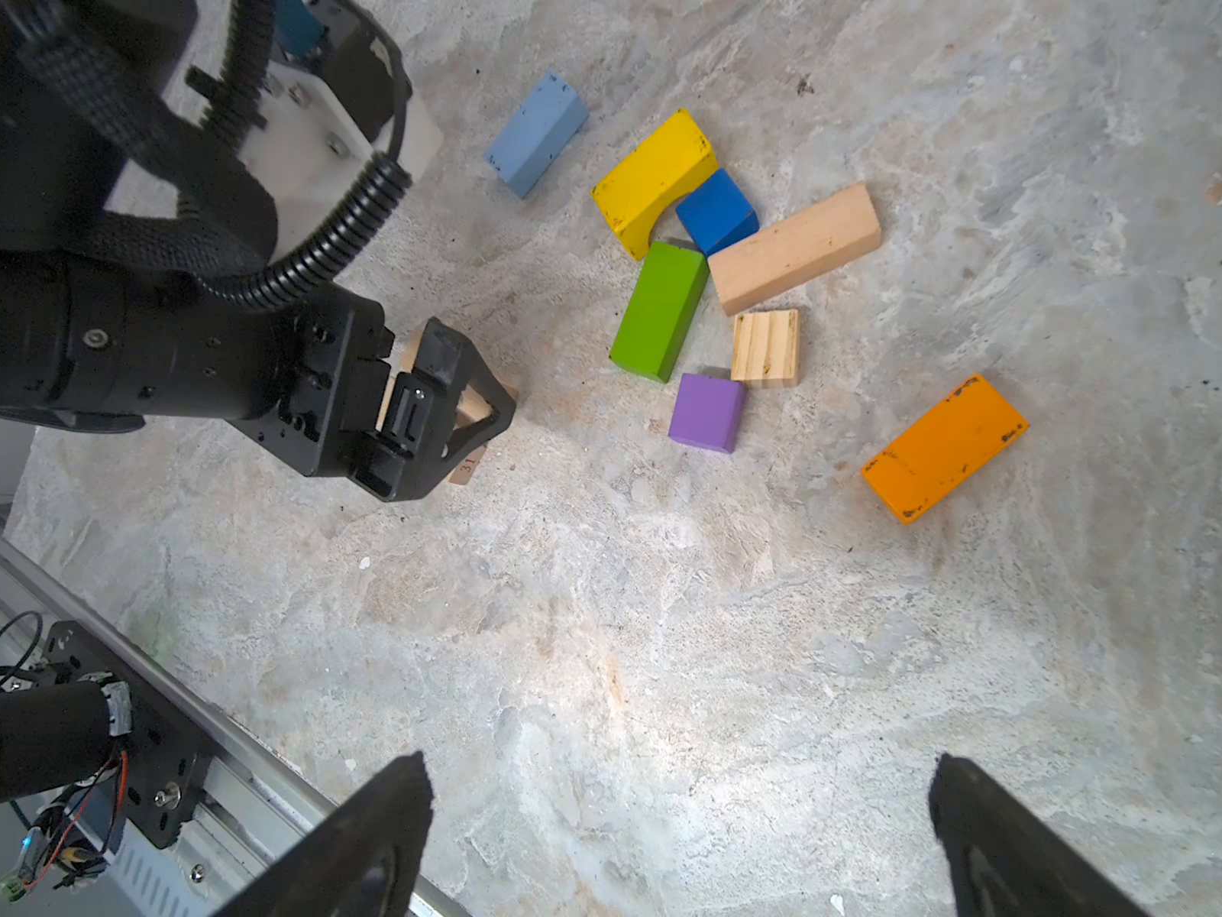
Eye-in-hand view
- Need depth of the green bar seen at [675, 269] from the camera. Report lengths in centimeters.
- 25.3 cm
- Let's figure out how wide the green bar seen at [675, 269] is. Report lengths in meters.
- 0.033 m
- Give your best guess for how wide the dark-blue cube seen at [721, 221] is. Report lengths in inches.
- 1.2 in
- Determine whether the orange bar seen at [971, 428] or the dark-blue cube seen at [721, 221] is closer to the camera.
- The orange bar
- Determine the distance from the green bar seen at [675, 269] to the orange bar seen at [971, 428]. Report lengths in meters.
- 0.150 m
